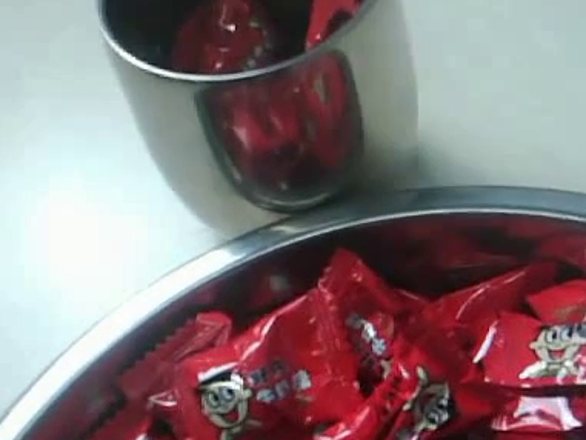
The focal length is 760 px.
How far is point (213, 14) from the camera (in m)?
0.196
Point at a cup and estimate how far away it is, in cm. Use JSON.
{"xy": [299, 130], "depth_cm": 17.2}
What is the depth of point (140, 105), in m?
0.170
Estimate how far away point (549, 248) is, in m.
0.184
